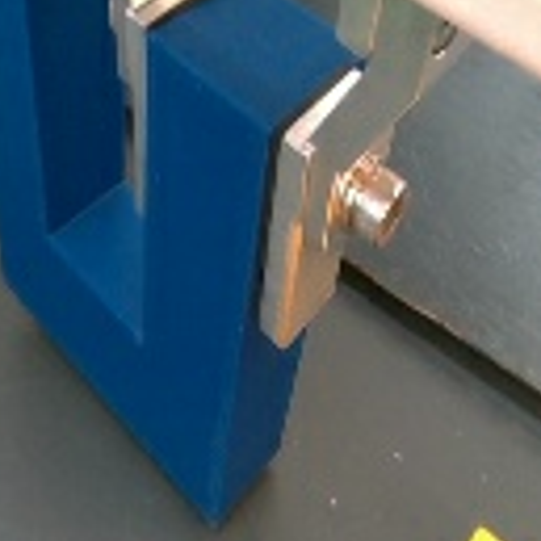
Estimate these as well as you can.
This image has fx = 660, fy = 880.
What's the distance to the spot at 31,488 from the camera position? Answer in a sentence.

Relative to the camera, the spot at 31,488 sits at a depth of 18.6 cm.

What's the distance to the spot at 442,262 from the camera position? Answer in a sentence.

Relative to the camera, the spot at 442,262 sits at a depth of 23.3 cm.

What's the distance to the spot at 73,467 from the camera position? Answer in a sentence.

Relative to the camera, the spot at 73,467 sits at a depth of 19.2 cm.

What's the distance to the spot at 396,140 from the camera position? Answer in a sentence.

Relative to the camera, the spot at 396,140 sits at a depth of 24.5 cm.

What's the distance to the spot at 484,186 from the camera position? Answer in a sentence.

Relative to the camera, the spot at 484,186 sits at a depth of 23.2 cm.

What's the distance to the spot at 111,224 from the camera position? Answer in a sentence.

Relative to the camera, the spot at 111,224 sits at a depth of 20.1 cm.

